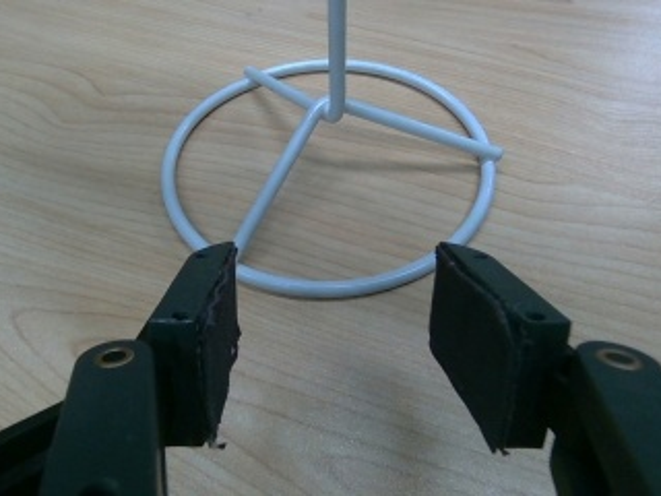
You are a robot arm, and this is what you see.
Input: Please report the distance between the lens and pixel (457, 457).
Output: 0.122 m
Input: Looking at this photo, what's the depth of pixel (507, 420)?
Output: 0.077 m
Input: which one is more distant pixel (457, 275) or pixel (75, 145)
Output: Pixel (75, 145)
